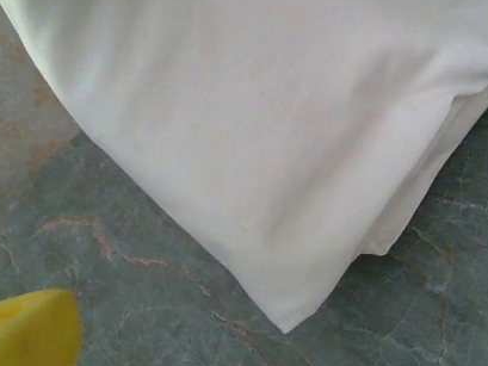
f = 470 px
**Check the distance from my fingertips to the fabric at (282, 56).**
about 12.9 centimeters

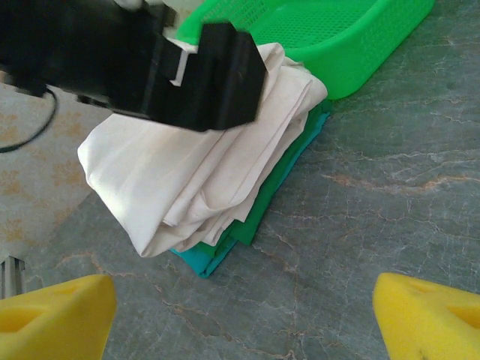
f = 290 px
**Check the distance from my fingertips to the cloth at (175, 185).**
about 15.6 centimeters

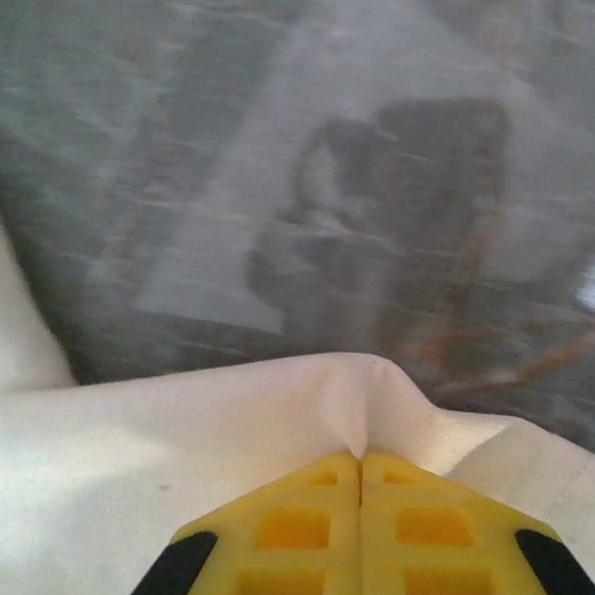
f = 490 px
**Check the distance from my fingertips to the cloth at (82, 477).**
about 5.3 centimeters

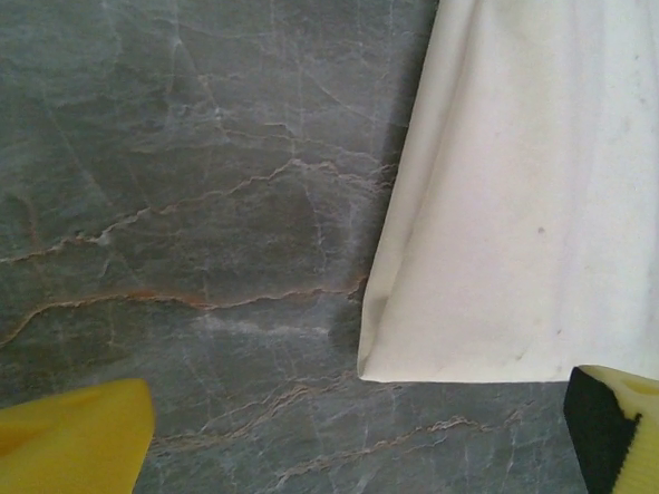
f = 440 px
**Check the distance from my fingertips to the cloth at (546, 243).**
about 8.1 centimeters

